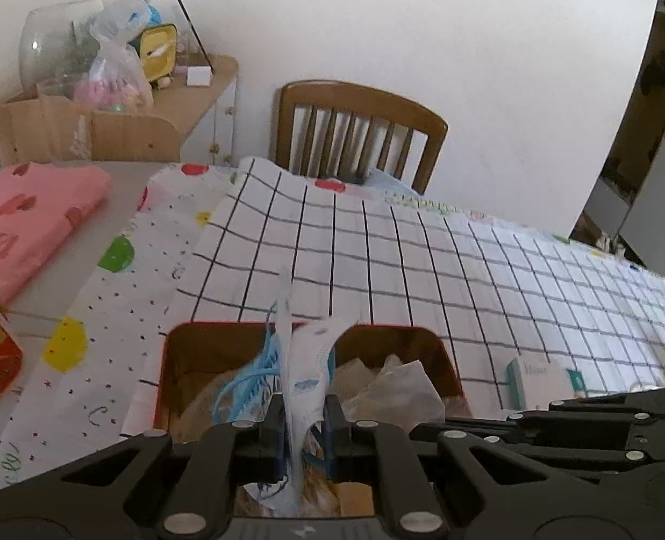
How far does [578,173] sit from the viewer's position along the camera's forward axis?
3.998 feet

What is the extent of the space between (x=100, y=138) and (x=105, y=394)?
1.357 ft

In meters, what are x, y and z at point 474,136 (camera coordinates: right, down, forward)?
(0.442, -0.419, 1.148)

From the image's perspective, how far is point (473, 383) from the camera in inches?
12.54

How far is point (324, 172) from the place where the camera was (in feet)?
3.742

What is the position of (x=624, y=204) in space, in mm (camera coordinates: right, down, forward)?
(2027, -504, 2224)

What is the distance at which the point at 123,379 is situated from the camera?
257 millimetres

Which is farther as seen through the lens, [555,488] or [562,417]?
[562,417]

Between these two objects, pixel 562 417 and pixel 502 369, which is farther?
pixel 502 369

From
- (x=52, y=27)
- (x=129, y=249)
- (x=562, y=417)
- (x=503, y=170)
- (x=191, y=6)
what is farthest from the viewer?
(x=503, y=170)

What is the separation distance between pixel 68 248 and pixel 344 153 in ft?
2.867

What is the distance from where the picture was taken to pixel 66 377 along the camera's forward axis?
24.1 cm

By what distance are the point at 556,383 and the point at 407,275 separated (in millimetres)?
187

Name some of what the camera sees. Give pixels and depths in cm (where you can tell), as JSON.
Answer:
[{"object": "blue-patterned face mask", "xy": [308, 374]}, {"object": "red tin box", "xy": [438, 350], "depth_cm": 26.1}]

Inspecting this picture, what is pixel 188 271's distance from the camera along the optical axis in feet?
1.140

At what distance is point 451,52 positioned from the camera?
0.987m

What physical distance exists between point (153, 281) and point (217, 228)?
8.8cm

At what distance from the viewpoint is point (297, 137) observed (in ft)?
3.622
